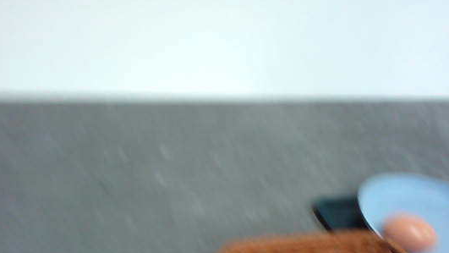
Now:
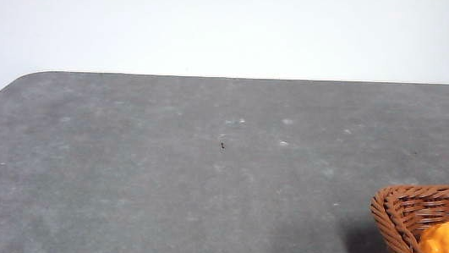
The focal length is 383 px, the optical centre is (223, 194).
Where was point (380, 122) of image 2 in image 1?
[245, 148]
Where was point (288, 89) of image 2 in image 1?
[167, 111]
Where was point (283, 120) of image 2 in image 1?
[161, 151]
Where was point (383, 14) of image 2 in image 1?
[246, 42]
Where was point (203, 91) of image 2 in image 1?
[83, 118]
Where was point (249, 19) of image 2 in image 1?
[124, 45]
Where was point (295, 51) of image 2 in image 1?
[171, 73]
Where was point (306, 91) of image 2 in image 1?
[184, 114]
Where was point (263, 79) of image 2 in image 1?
[143, 100]
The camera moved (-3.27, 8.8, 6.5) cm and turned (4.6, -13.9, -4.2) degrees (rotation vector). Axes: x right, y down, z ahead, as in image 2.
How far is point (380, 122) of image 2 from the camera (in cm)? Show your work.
In image 1: (245, 148)
Lens distortion: small
Without the rotation = (245, 148) rotated by (-4.6, 13.9, 4.2) degrees = (343, 183)
Parallax in y = 183 - 122 = 61 px
Pixels from centre = 183 - 194 = -11 px
Depth = (focal length * move down - pixels from centre * move ahead) / parallax = (383 * 8.8 - (-11) * 6.5) / 61 = (3370.4 - (-71.5)) / 61 = 3441.9 / 61 = 56.4 cm
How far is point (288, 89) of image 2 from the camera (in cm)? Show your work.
In image 1: (167, 111)
Lens distortion: small
Without the rotation = (167, 111) rotated by (-4.6, 13.9, 4.2) degrees = (266, 143)
Parallax in y = 143 - 89 = 54 px
Pixels from centre = 143 - 194 = -51 px
Depth = (focal length * move down - pixels from centre * move ahead) / parallax = (383 * 8.8 - (-51) * 6.5) / 54 = (3370.4 - (-331.5)) / 54 = 3701.9 / 54 = 68.6 cm
